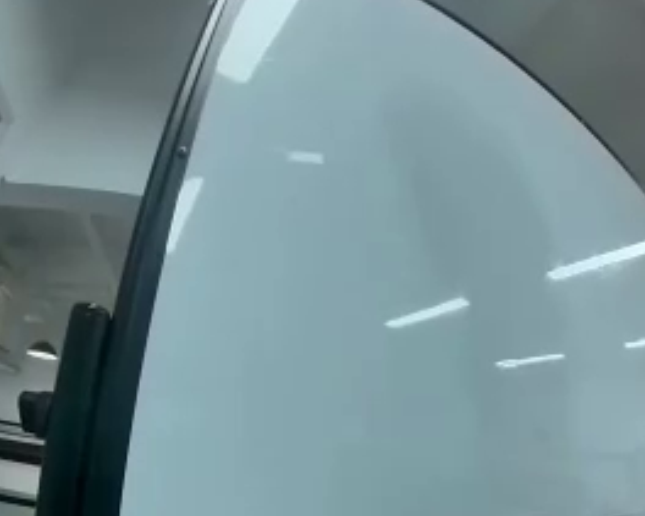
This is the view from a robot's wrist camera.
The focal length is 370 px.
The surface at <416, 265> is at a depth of 286 mm.
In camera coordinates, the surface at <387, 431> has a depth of 217 mm.
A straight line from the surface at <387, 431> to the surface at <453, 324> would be 104 mm long.
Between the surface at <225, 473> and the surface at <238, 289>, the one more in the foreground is the surface at <225, 473>.
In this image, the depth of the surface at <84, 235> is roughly 3327 mm.
